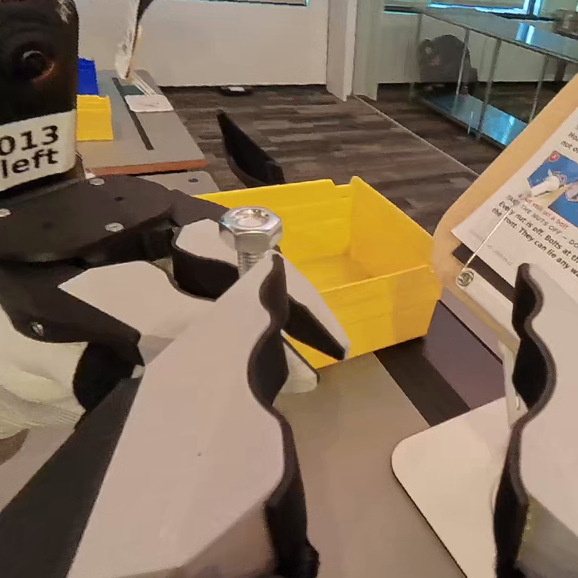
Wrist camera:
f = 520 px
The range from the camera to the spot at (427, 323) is 54 cm.
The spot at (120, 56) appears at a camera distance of 241 cm.
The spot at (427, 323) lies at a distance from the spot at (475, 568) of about 26 cm.
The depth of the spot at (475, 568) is 33 cm.
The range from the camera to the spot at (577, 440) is 7 cm.
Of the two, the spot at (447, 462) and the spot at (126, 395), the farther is the spot at (447, 462).
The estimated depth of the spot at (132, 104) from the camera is 252 cm.
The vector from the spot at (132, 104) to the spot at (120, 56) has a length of 19 cm.
